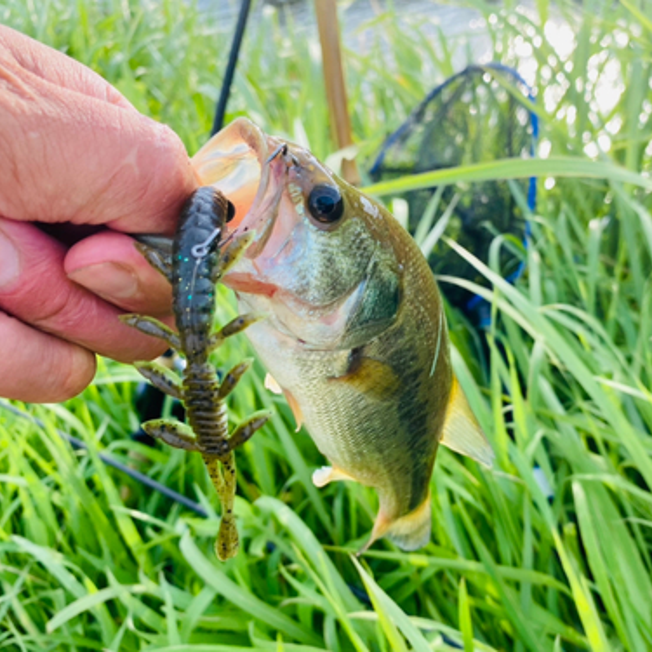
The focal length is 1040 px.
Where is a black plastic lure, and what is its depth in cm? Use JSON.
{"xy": [199, 345], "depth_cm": 25.0}
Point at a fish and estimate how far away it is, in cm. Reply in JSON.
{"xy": [343, 324], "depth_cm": 29.0}
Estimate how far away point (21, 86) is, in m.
0.254
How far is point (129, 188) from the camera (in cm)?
27.1
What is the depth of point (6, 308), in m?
0.289
